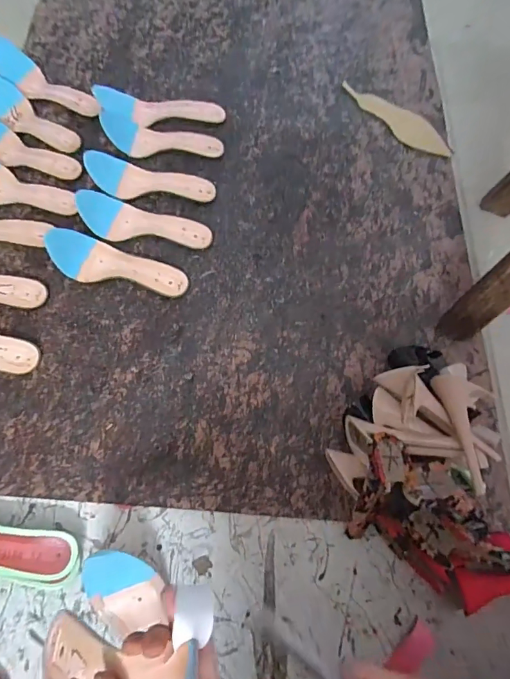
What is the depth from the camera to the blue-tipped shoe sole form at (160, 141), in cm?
75.1
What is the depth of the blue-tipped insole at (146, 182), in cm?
71.3
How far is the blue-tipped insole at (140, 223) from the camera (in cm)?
67.5
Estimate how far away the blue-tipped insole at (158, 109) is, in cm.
79.9
